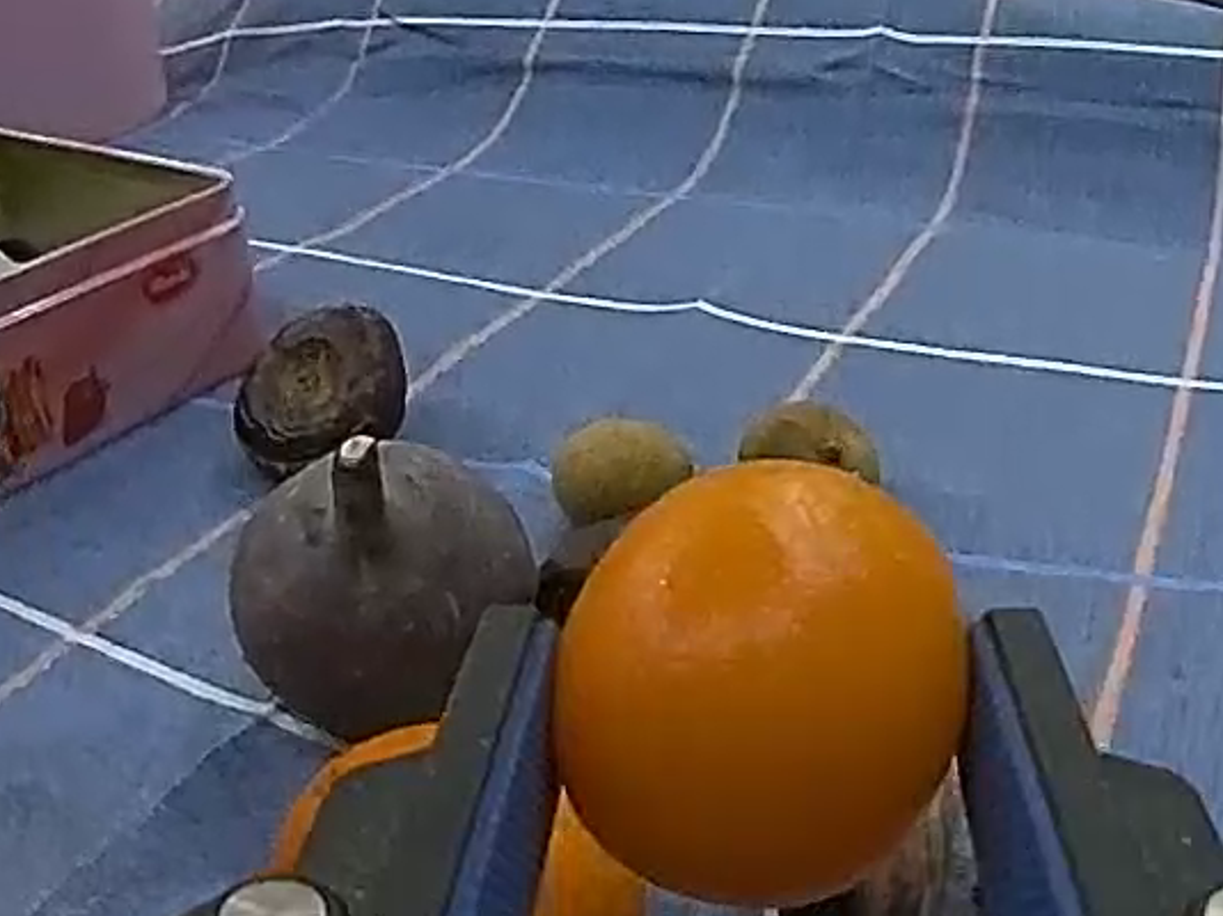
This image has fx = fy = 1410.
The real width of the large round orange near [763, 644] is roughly 33 mm.
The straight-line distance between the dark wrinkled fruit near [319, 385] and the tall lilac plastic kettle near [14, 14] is 348 mm.
